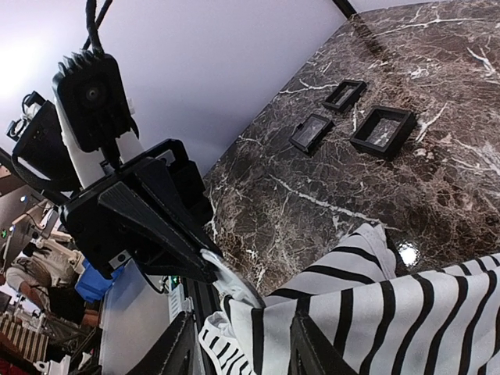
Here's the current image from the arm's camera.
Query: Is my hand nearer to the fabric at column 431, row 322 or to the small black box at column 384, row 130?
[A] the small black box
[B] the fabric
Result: B
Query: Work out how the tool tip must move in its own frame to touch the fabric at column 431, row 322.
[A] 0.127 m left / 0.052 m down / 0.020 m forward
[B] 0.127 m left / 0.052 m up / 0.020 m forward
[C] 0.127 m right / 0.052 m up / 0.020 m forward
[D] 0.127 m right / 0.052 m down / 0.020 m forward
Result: D
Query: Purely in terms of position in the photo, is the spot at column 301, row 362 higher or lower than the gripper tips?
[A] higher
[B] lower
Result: B
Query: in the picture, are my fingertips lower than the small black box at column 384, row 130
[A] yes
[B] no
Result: A
